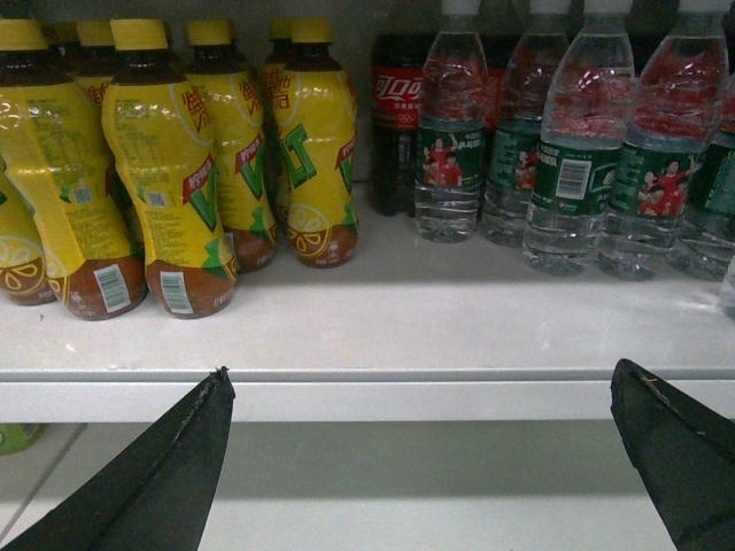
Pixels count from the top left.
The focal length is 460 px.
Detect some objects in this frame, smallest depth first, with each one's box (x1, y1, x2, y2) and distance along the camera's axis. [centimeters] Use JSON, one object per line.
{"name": "yellow lemon tea bottle", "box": [102, 20, 237, 318], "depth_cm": 28.0}
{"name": "yellow lemon tea bottle", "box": [0, 20, 146, 320], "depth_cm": 28.7}
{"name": "yellow lemon tea bottle", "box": [74, 21, 144, 255], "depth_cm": 32.5}
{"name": "clear water bottle", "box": [596, 0, 732, 280], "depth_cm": 32.9}
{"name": "yellow lemon tea bottle", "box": [186, 20, 278, 272], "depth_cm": 34.3}
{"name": "clear water bottle", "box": [523, 0, 634, 276], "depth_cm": 34.5}
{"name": "yellow lemon tea bottle", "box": [272, 18, 358, 267], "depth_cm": 35.3}
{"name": "yellow lemon tea bottle", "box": [0, 171, 55, 305], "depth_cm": 35.7}
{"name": "green object", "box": [610, 143, 701, 219], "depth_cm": 36.0}
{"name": "green object", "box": [532, 141, 620, 216], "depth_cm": 36.8}
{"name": "yellow lemon tea bottle", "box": [261, 17, 294, 227], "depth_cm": 37.5}
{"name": "clear water bottle", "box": [483, 0, 570, 247], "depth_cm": 38.5}
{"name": "clear water bottle", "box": [671, 77, 735, 281], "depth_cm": 39.5}
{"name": "clear water bottle", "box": [415, 0, 487, 242], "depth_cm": 40.3}
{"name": "dark cola bottle", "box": [371, 0, 439, 216], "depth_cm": 43.9}
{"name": "green object", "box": [0, 424, 42, 456], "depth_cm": 53.5}

